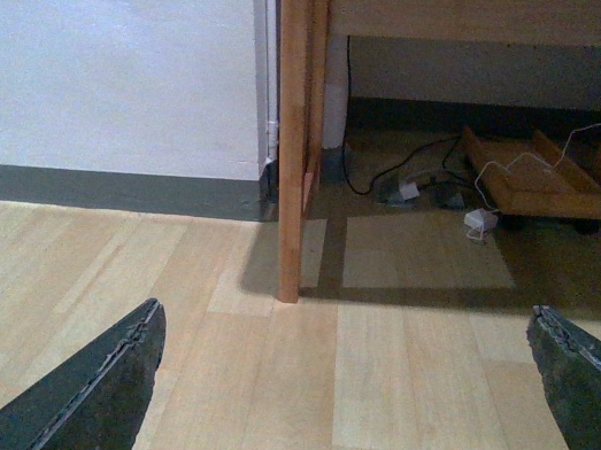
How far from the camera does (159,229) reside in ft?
3.525

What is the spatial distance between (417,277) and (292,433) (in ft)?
1.425

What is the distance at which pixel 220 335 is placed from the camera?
0.786 metres

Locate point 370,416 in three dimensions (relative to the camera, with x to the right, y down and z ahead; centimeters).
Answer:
(10.0, 27.3, 65.1)

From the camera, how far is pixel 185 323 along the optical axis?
2.657 feet

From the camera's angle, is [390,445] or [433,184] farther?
[433,184]

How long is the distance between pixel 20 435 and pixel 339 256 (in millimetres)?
935

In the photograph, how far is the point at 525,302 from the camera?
875 millimetres

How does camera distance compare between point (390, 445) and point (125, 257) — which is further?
point (125, 257)

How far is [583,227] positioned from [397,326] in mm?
614

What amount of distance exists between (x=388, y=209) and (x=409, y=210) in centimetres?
5.2

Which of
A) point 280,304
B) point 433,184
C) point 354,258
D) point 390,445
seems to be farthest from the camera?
point 433,184

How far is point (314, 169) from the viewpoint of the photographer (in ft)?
3.530

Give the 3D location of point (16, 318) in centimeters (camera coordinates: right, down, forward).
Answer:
(-50.4, 16.6, 81.2)

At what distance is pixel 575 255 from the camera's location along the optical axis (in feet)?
3.299

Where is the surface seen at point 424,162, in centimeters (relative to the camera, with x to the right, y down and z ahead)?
(38.9, -19.7, 143.4)

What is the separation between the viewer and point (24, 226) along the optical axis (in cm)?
107.6

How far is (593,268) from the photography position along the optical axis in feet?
3.181

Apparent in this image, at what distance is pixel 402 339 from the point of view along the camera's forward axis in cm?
78.2

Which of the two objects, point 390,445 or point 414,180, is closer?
point 390,445

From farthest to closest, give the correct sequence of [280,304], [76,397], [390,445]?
1. [280,304]
2. [390,445]
3. [76,397]

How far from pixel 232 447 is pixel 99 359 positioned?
600 millimetres

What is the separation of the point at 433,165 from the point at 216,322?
0.890 m
